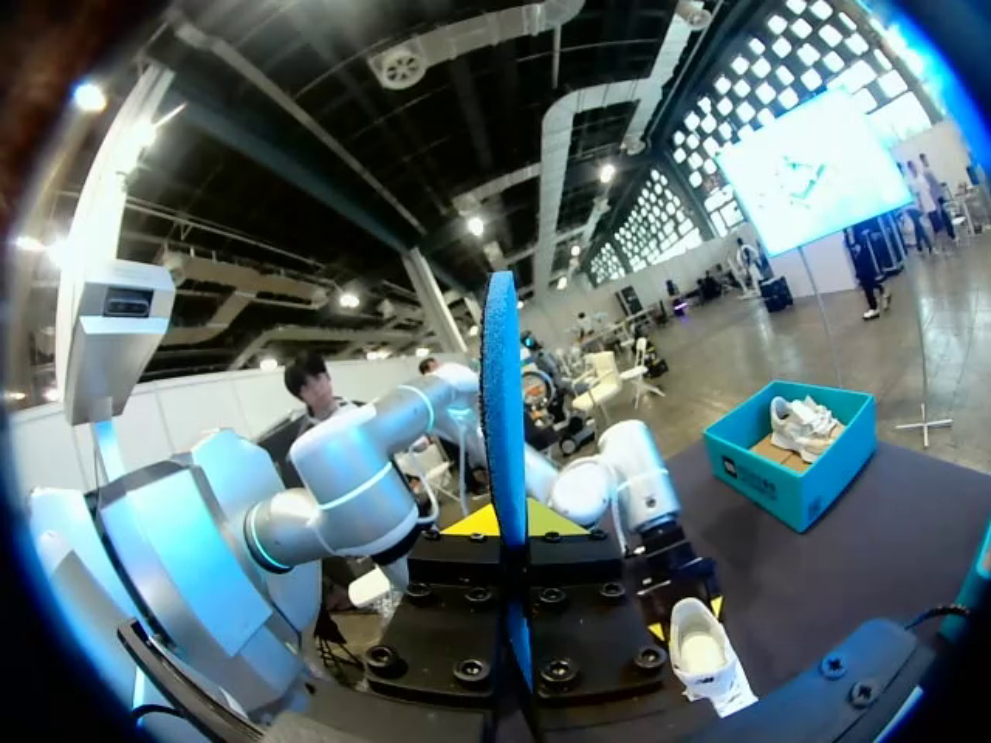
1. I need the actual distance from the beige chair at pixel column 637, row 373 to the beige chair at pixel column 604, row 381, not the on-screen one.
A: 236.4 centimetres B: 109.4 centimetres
B: 109.4 centimetres
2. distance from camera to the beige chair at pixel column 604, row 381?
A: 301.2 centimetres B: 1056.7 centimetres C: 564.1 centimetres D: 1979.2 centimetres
A: 301.2 centimetres
